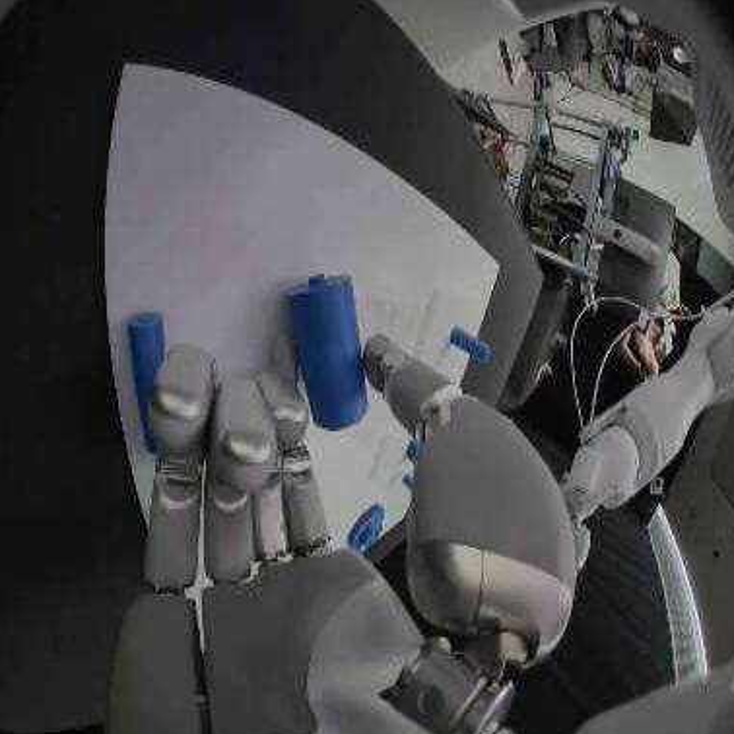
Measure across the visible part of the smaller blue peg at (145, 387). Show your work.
Real span ≈ 4.7 cm
Endpoints: (145, 313), (145, 445)
Span in pixels = 445 - 313 = 132 px
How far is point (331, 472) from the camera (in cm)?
22.7
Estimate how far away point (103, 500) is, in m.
0.11
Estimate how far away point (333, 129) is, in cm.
10.6
